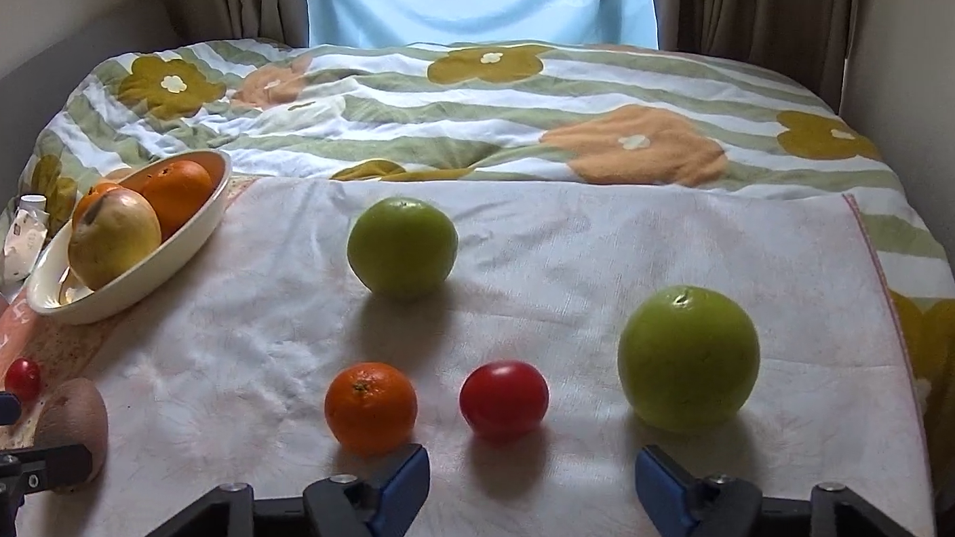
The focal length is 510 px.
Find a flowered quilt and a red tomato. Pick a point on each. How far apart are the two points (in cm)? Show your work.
Flowered quilt: pixel (496, 108), depth ≈ 83.6 cm
Red tomato: pixel (504, 398), depth ≈ 18.3 cm
Offset across the image ≈ 43.1 cm
Depth offset = 83.6 - 18.3 = 65.3 cm
Distance = √(offset across the image² + depth offset²) = √(43.1² + 65.3²) = 78.2 cm
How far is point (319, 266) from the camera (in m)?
0.272
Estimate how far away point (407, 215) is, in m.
0.225
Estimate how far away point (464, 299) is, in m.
0.249
